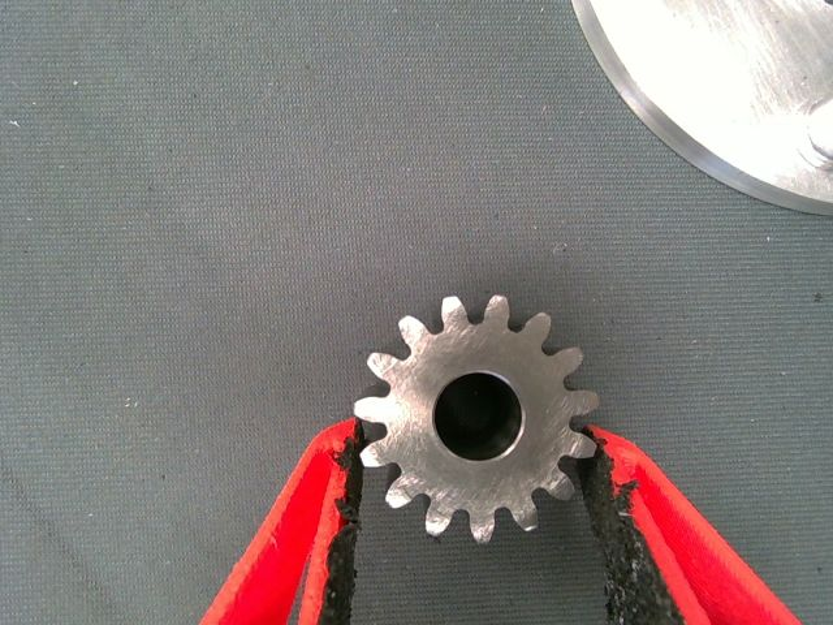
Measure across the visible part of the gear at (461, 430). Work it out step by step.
Actual size ≈ 4.0 cm
Opposite edges: (387, 502), (543, 352)
Size in pixels = √((543 − 387)² + (502 − 352)²) = 216 px
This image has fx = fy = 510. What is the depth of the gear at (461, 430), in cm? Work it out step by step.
Depth = focal length × actual size / size in pixels = 510 × 4.0 / 216 = 9.4 cm
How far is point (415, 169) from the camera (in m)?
0.110
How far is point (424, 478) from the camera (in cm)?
9.2
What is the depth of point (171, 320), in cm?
10.6
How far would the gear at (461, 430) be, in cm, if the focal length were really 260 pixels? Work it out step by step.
Depth = focal length × actual size / size in pixels = 260 × 4.0 / 216 = 4.8 cm
